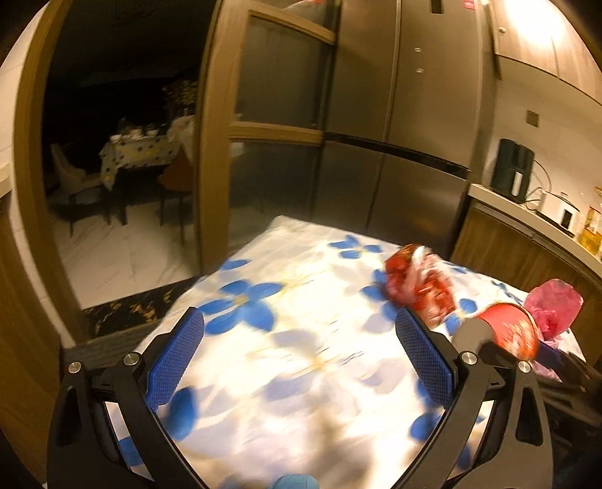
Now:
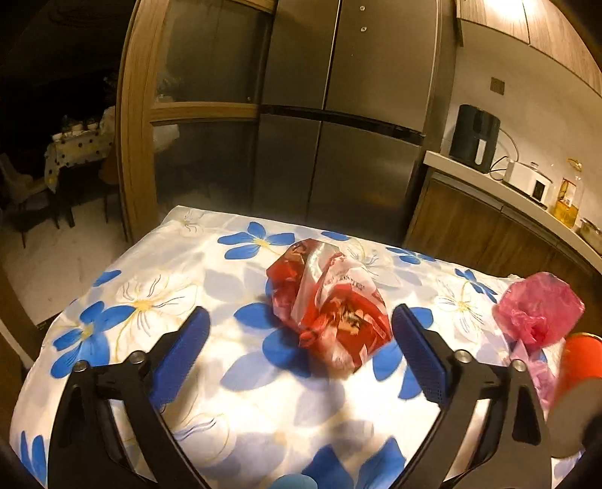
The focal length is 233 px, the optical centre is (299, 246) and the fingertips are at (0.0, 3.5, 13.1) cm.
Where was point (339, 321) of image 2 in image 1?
[432, 291]
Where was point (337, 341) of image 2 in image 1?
[432, 300]
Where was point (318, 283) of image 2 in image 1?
[419, 269]
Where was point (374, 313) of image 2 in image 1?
[447, 292]
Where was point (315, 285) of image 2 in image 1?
[419, 270]
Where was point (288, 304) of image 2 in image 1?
[398, 283]
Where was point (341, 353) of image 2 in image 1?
[434, 308]
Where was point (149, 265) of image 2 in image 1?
[280, 257]
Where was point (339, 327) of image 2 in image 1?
[431, 295]
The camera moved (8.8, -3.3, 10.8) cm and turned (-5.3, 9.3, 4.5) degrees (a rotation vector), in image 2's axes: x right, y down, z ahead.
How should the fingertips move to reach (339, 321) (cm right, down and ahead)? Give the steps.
Same point in image 1: (432, 291)
Lens distortion: noticeable, but triangulation still works here
Without the rotation = (432, 291) rotated by (5.3, -9.3, -4.5) degrees = (387, 258)
Disparity in y = 258 − 321 = -63 px
Pixels from centre = 258 − 246 = 12 px
Depth = (focal length × move down − pixels from centre × move ahead) / disparity = (233 × (-3.3) − 12 × 10.8) / (-63) = (-768.9 − 129.6) / (-63) = -898.5 / (-63) = 14.3 cm
Right of the camera ≈ 2.6 cm
Down from the camera ≈ 4.9 cm
Offset = (right, down, depth) − fingertips = (2.6, 4.9, 14.3) − (0.0, 3.5, 13.1) = (2.6, 1.4, 1.2) cm
Would the fingertips close on that exact spot? maybe
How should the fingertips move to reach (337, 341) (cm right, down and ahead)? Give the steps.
Same point in image 1: (432, 300)
Lens distortion: noticeable, but triangulation still works here
Without the rotation = (432, 300) rotated by (5.3, -9.3, -4.5) degrees = (387, 266)
Disparity in y = 266 − 341 = -75 px
Pixels from centre = 266 − 246 = 20 px
Depth = (focal length × move down − pixels from centre × move ahead) / disparity = (233 × (-3.3) − 20 × 10.8) / (-75) = (-768.9 − 216) / (-75) = -984.9 / (-75) = 13.1 cm
Right of the camera ≈ 2.3 cm
Down from the camera ≈ 5.7 cm
Offset = (right, down, depth) − fingertips = (2.3, 5.7, 13.1) − (0.0, 3.5, 13.1) = (2.3, 2.2, 0.0) cm
Would the fingertips close on that exact spot? no
